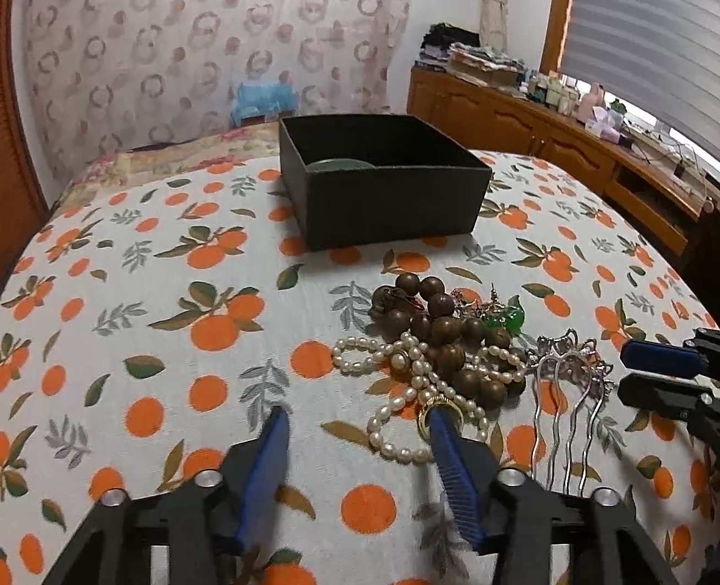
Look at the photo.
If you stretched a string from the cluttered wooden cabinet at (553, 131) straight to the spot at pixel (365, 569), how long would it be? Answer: 161 cm
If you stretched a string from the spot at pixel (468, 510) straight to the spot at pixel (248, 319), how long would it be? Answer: 14 cm
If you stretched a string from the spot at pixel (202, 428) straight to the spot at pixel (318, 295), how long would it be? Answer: 10 cm
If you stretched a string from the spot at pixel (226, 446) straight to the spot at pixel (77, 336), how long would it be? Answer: 13 cm
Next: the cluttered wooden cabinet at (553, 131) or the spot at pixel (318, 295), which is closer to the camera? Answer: the spot at pixel (318, 295)
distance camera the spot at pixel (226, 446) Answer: 12 cm
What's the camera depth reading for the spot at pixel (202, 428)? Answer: 13 cm
